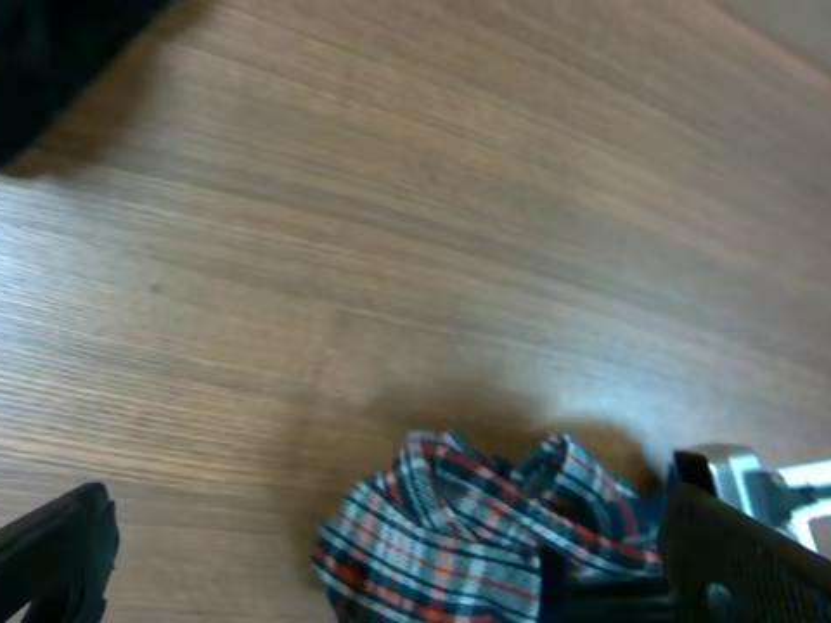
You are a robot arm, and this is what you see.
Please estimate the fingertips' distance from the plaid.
Distance from the fingertips to the plaid: 6.1 in.
